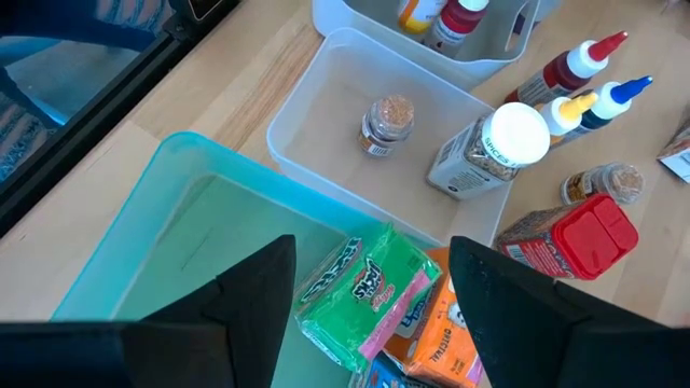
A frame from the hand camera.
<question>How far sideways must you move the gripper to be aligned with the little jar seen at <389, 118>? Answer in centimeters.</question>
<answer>Looks like 2.6 centimeters to the right.</answer>
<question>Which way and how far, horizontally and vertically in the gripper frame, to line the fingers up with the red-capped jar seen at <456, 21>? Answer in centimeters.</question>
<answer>Shift 8.3 centimeters to the right and 8.7 centimeters up.</answer>
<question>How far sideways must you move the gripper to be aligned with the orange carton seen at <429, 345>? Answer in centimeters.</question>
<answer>Looks like 3.3 centimeters to the right.</answer>
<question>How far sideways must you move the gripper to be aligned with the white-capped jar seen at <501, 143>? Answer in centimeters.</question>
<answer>Looks like 9.6 centimeters to the right.</answer>
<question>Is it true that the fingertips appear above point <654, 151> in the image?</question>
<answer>No.</answer>
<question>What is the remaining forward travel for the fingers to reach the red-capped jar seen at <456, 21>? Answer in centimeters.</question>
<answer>Approximately 22.3 centimeters.</answer>
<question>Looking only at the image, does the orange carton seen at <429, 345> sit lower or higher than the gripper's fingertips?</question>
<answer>In the image, the orange carton seen at <429, 345> appears lower than the gripper's fingertips.</answer>
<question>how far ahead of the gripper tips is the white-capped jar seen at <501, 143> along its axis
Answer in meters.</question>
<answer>About 0.134 meters along the axis.</answer>
